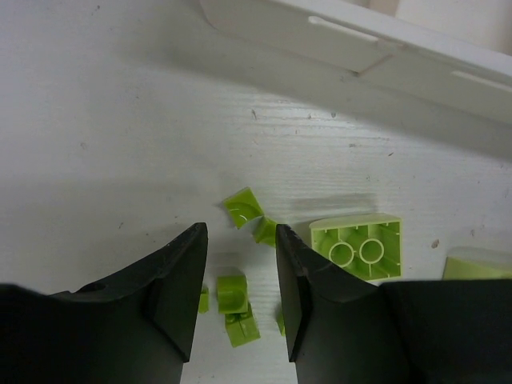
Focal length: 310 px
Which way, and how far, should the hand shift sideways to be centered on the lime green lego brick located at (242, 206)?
0.2 cm to the left

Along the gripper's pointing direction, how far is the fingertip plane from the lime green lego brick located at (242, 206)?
about 1.8 cm

